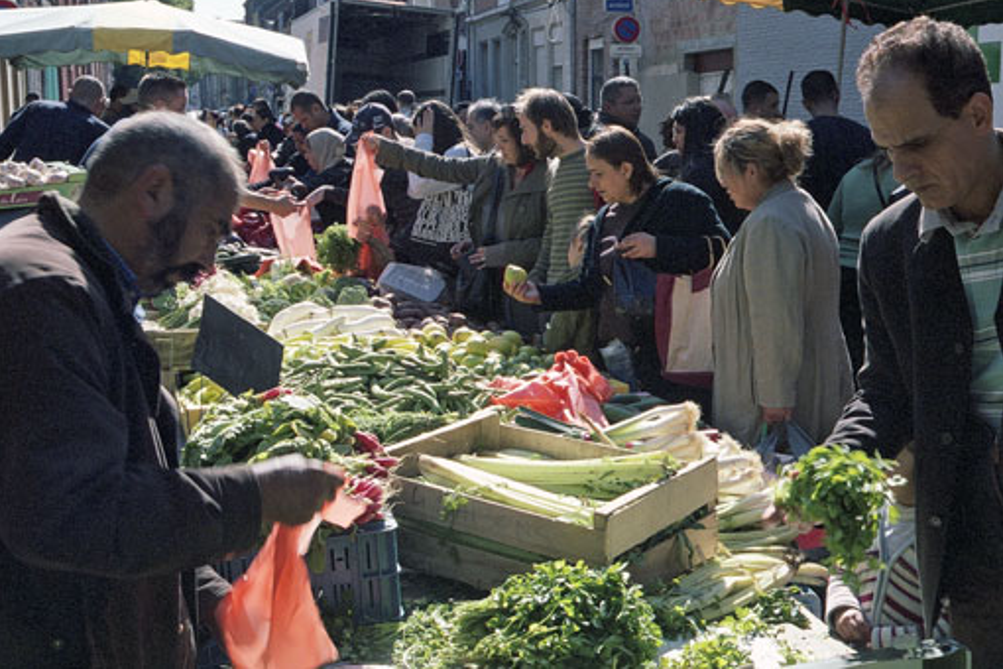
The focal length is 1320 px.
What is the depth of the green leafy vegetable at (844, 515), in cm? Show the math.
Endpoints: (875, 455), (833, 570)
Physical size ≈ 23.8 cm
Size in the image = √((875 - 833)² + (570 - 455)²) = 122 px
Distance = focal length × physical size / size in the image = 1320 × 23.8 / 122 = 257.5 cm
